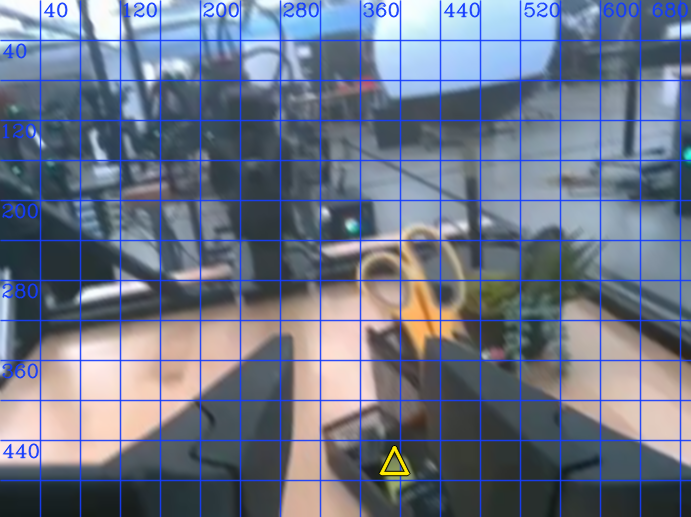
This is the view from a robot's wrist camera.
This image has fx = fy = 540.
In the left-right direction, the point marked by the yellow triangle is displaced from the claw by 5.5 centimetres right.
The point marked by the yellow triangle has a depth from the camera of 39.3 centimetres.
